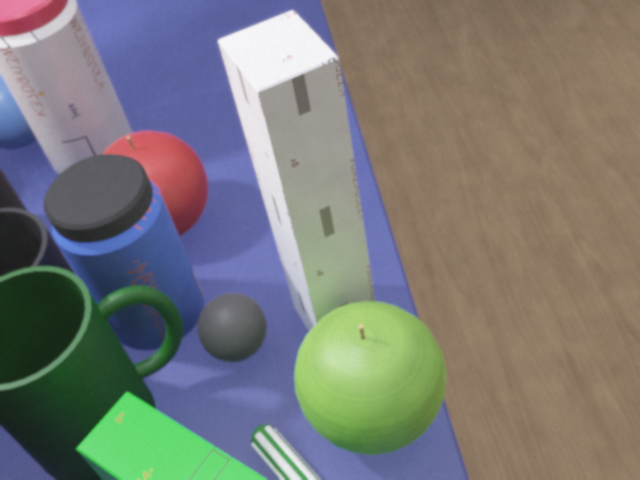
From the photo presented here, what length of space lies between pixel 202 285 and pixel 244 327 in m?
0.084

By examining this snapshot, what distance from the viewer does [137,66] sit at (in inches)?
27.91

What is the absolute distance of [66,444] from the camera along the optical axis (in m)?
0.397

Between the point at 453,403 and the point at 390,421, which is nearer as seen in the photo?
the point at 390,421

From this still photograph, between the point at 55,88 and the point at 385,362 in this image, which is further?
the point at 55,88

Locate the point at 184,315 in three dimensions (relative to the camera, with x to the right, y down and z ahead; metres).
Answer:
(-0.086, 0.048, 0.475)

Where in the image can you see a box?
(302,160)

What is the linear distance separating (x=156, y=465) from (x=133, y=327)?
0.138m

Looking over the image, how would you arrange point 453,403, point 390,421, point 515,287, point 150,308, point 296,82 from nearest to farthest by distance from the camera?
point 296,82
point 390,421
point 150,308
point 453,403
point 515,287

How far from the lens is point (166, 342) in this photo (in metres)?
0.443

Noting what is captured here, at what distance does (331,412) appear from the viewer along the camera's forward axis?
37.6cm

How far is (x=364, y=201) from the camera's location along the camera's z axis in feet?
1.803

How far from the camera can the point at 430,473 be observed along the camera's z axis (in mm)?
408

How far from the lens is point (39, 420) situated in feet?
1.234

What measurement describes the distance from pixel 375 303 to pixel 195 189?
174mm

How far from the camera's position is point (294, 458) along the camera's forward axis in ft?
1.340

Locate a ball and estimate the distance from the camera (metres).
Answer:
(232,327), 0.444 metres

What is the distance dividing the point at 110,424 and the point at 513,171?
146.4 cm

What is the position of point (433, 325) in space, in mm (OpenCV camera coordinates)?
(220, 166, 1456)
